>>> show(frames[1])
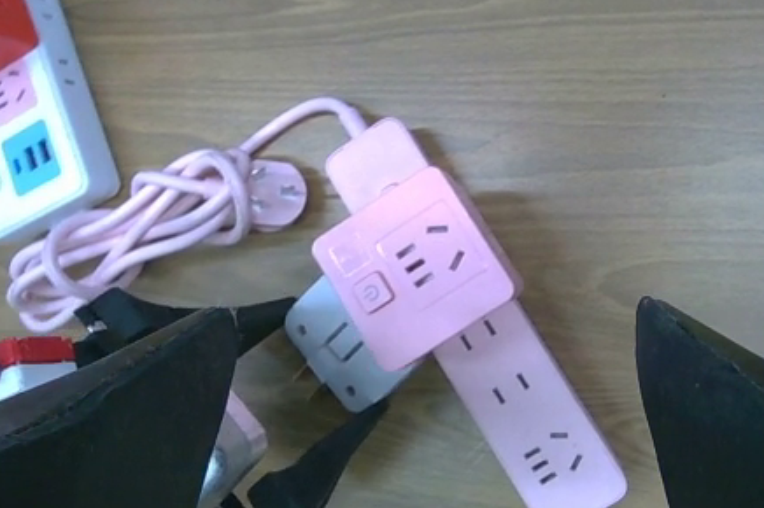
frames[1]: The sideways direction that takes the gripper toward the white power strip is left.
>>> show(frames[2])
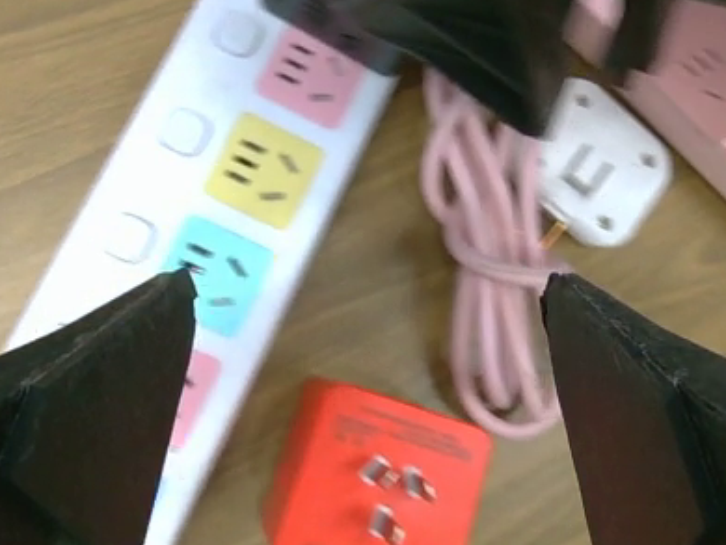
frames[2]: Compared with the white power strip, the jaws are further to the right in the image.
